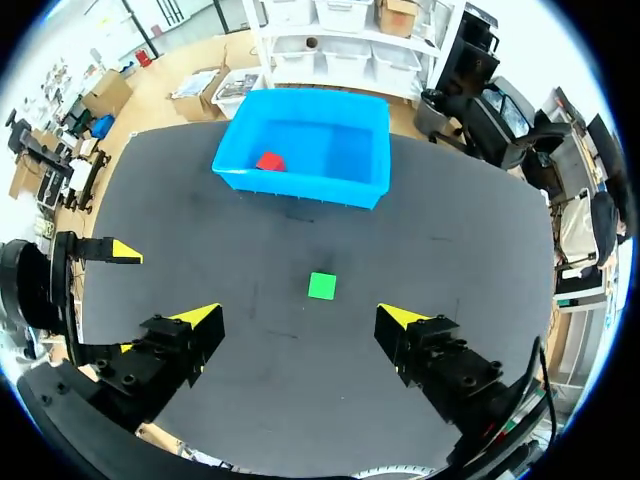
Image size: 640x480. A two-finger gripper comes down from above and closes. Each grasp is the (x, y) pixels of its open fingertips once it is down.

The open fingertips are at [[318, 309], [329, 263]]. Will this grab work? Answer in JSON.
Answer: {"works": true}

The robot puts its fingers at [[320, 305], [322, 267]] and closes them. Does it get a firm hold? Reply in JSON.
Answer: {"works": true}

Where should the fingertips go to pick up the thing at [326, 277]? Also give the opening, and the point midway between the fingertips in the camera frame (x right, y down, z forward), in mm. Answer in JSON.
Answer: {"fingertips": [[302, 285], [342, 287]], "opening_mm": 50, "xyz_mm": [18, 66, 261]}

